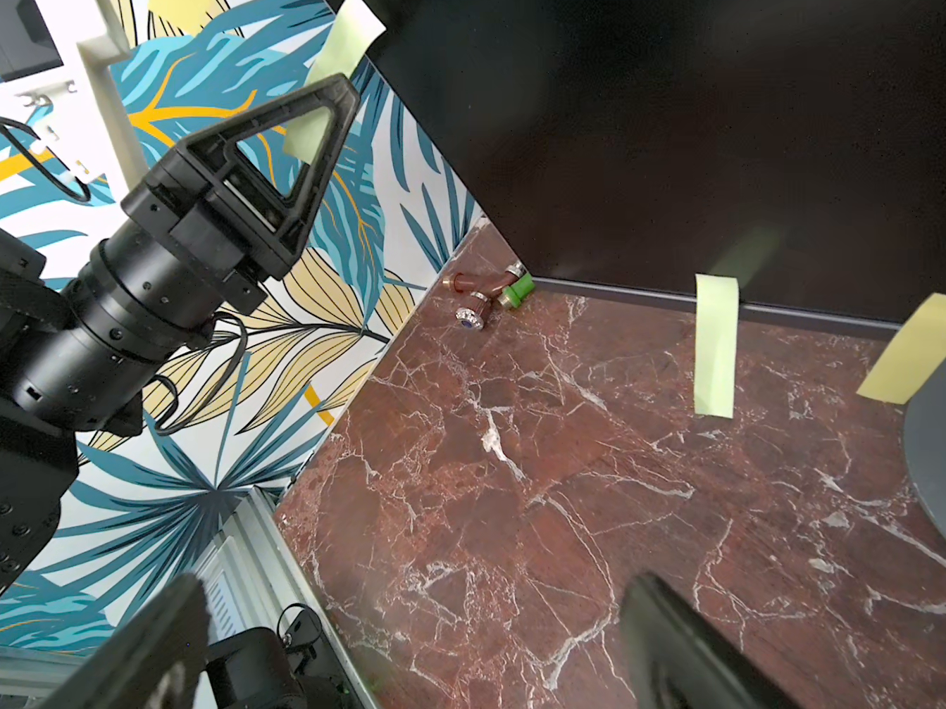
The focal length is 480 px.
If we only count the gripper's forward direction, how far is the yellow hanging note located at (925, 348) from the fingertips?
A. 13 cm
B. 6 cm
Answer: A. 13 cm
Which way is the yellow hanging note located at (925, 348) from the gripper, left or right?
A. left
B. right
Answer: B. right
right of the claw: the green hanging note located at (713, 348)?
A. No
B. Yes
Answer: B. Yes
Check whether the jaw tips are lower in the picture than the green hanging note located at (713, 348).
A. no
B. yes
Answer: B. yes
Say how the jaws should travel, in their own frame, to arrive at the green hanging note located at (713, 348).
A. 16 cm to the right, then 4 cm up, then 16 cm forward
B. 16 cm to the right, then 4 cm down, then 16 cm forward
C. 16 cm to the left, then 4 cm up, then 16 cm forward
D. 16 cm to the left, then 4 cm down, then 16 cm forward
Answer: B. 16 cm to the right, then 4 cm down, then 16 cm forward
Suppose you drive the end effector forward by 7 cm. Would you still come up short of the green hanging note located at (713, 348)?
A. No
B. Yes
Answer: B. Yes
